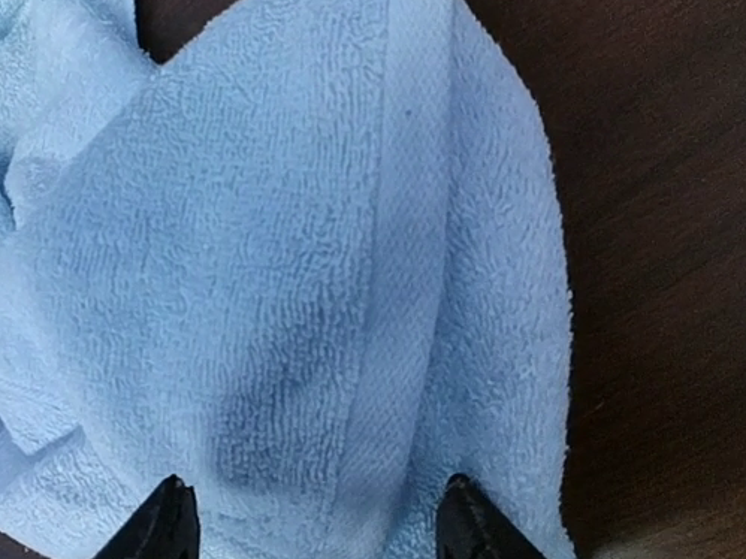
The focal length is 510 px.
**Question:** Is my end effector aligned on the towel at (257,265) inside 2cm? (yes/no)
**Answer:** No.

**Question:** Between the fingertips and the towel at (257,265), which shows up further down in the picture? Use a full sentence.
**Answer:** The fingertips are further down in the picture.

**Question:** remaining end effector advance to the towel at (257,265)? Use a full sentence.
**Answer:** The along-axis distance from the fingertips to the towel at (257,265) works out to 2.1cm.

